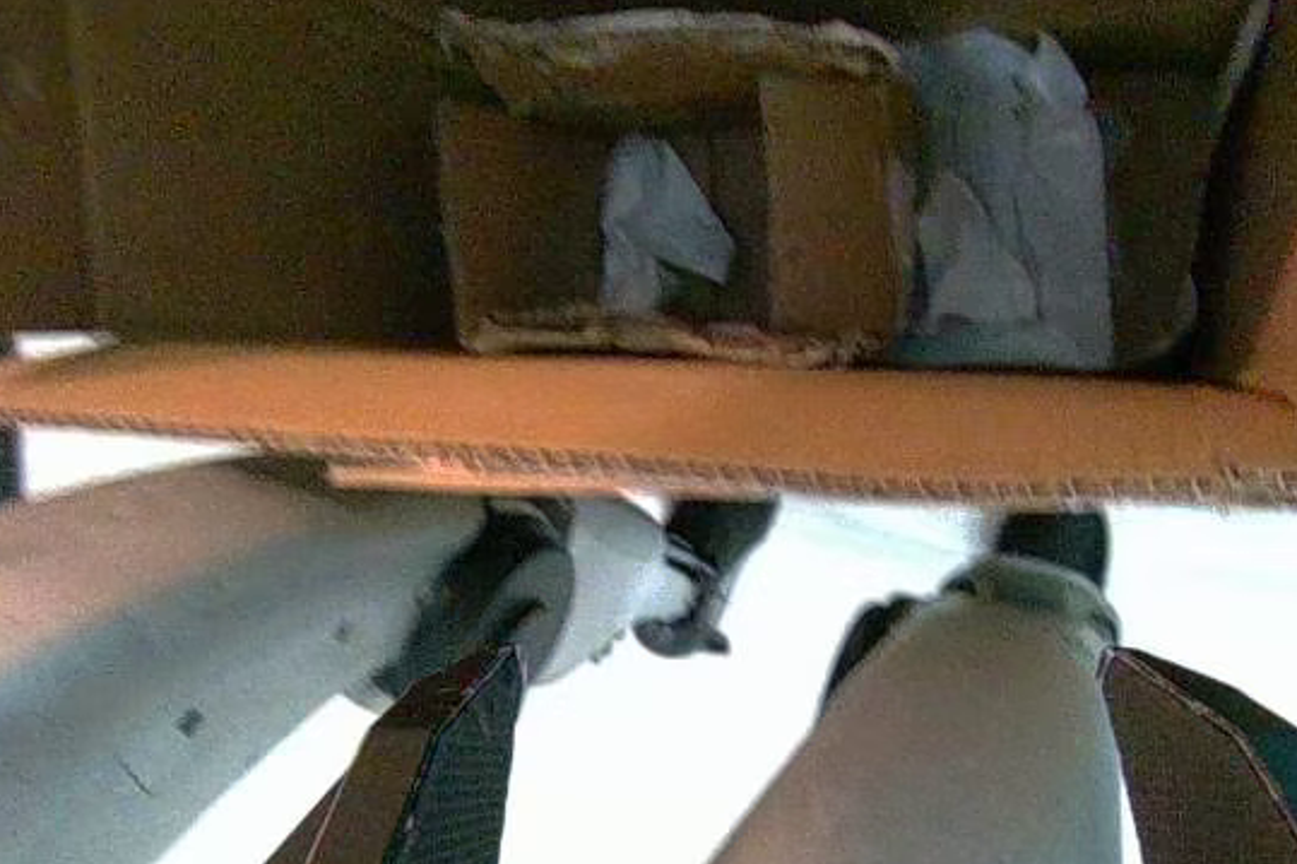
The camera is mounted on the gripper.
The distance between the lens and the paper near 662,232 is 18.1 inches.
In reality, the paper near 662,232 is 2.3 inches wide.
